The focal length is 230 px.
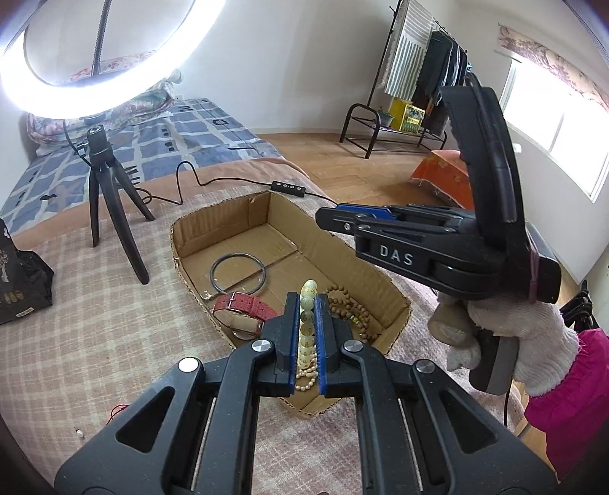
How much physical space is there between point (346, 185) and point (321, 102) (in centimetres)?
97.7

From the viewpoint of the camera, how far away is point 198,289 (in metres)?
0.260

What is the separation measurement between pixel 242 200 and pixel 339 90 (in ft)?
6.295

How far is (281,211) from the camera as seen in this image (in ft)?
1.137

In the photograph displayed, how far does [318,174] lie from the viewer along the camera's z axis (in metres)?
1.310

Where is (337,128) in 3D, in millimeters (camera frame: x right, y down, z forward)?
(310, -1051, 2034)

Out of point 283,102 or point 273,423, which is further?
point 283,102

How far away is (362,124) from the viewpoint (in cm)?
205.5

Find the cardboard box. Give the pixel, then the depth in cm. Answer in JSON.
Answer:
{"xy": [395, 296], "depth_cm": 24.8}

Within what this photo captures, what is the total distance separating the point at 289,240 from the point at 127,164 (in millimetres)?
522

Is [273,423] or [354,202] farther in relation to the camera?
[354,202]

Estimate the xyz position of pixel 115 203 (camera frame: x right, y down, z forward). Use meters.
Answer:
(-0.226, -0.043, 0.210)

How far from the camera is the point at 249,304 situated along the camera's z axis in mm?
204

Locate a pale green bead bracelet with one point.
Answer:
[308,324]

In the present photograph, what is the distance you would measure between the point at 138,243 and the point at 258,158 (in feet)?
1.249

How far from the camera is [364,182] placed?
4.497ft

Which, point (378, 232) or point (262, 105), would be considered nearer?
point (378, 232)

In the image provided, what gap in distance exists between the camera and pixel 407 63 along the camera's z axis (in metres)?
1.367

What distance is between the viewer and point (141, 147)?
1.863ft
